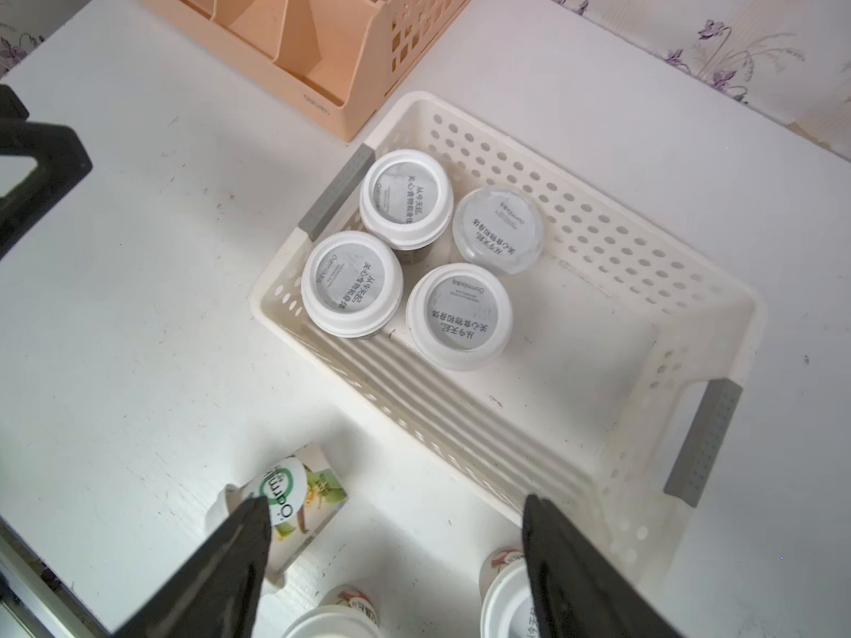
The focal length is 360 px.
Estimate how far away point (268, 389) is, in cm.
31.3
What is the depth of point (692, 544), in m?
0.284
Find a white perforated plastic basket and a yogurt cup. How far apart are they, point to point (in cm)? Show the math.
White perforated plastic basket: pixel (636, 323), depth ≈ 32.6 cm
Yogurt cup: pixel (459, 305), depth ≈ 25.2 cm
Gap across the image ≈ 17.3 cm
Depth gap = 32.6 - 25.2 = 7.4 cm
Distance = √(gap across the image² + depth gap²) = √(17.3² + 7.4²) = 18.8 cm
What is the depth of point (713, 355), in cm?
25.5
